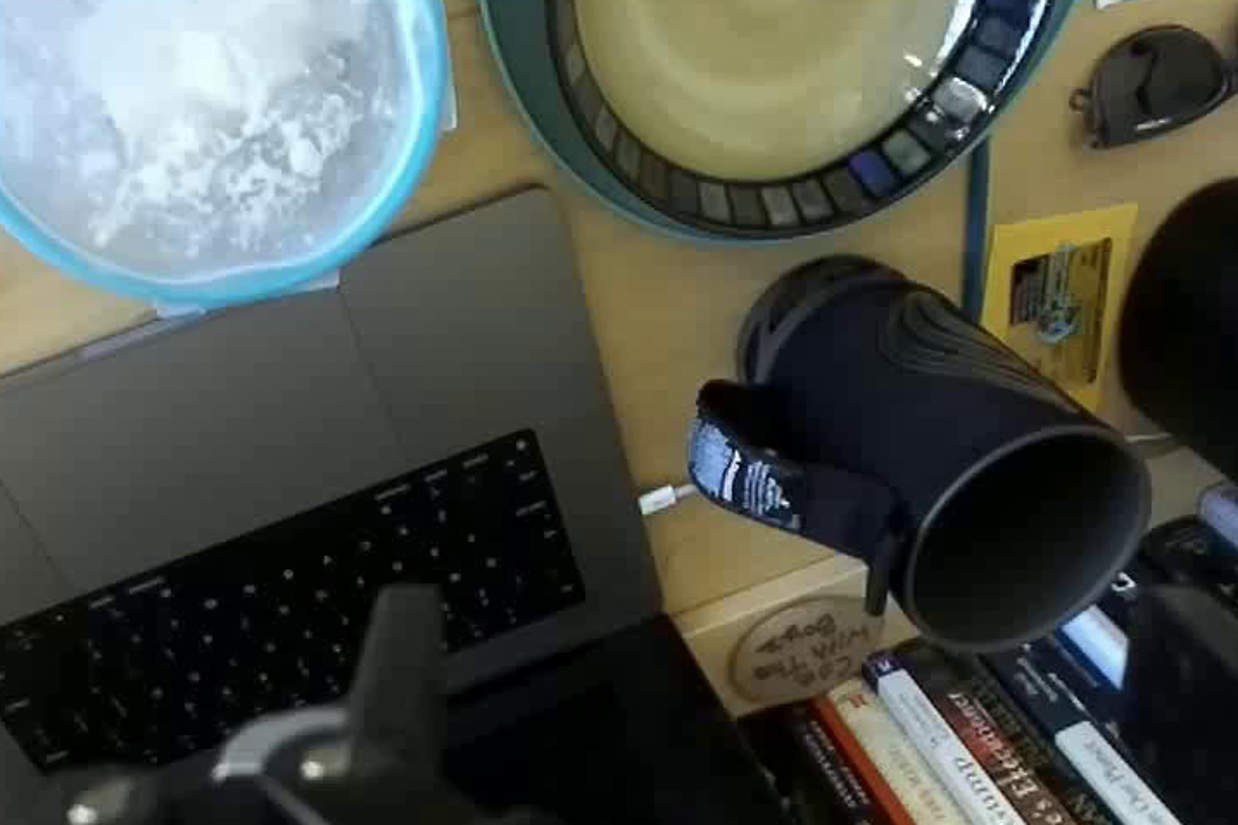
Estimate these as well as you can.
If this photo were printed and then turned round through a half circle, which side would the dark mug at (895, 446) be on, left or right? left
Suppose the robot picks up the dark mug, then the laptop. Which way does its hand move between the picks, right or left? left
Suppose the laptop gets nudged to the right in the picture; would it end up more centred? yes
